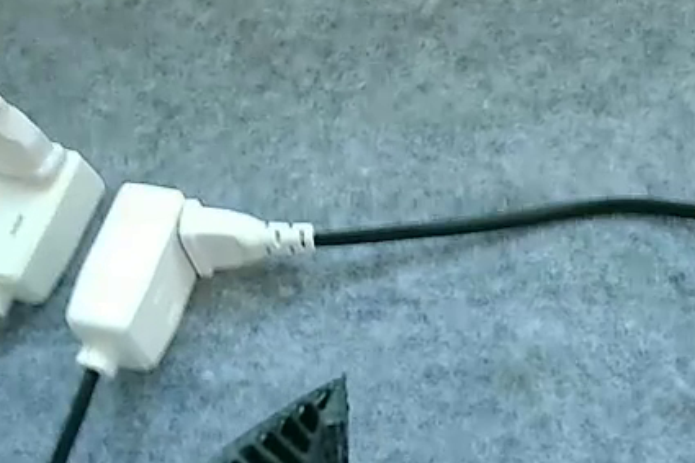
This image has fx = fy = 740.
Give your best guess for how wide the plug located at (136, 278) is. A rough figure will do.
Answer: 3 centimeters
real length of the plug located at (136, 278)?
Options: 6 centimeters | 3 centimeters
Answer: 6 centimeters
